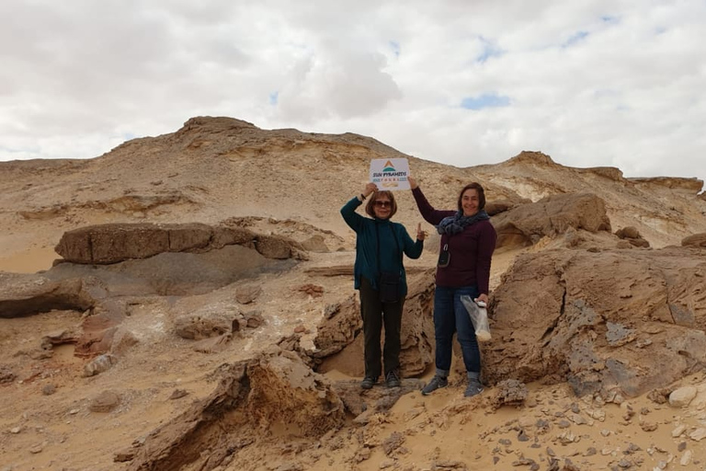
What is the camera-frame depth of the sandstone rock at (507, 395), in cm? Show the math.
Opposite edges: (493, 394), (528, 394)
Physical size parallel to the image plane ≈ 19.0 cm
Size in pixels = 528 - 493 = 35 px
Focal length ≈ 490 px
Depth = focal length * physical size / size in pixels = 490 * 19.0 / 35 = 266.0 cm
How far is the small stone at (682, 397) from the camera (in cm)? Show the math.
Opposite edges: (668, 396), (696, 396)
Physical size parallel to the image plane ≈ 12.4 cm
Size in pixels = 696 - 668 = 28 px
Depth = focal length * physical size / size in pixels = 490 * 12.4 / 28 = 217.0 cm
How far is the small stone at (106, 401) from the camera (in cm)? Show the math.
Opposite edges: (90, 411), (118, 394)
Physical size parallel to the image plane ≈ 34.9 cm
Size in pixels = sqrt((118 - 90)^2 + (411 - 394)^2) = 33 px
Depth = focal length * physical size / size in pixels = 490 * 34.9 / 33 = 518.2 cm
